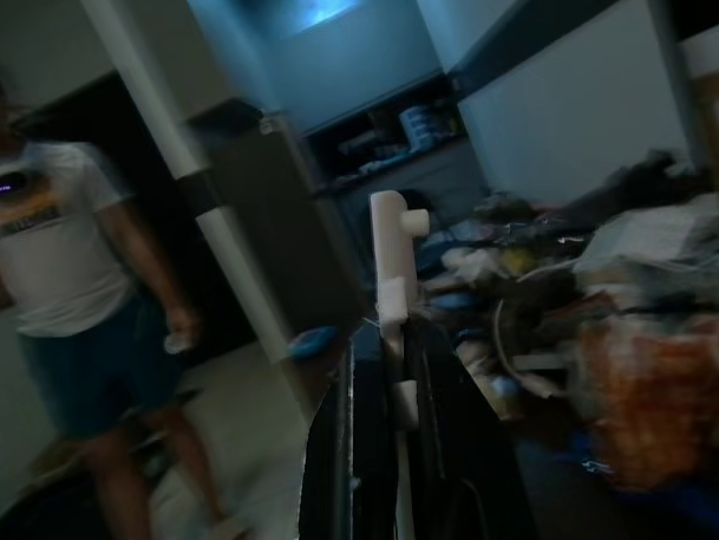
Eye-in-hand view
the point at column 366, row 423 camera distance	7.4cm
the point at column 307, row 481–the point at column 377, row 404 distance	1.6cm
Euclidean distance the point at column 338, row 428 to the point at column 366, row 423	0.4cm
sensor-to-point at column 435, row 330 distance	9.7cm
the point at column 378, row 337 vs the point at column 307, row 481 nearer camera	The point at column 307, row 481
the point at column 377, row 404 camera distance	7.8cm
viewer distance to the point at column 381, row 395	8.0cm
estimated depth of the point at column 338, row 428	7.4cm
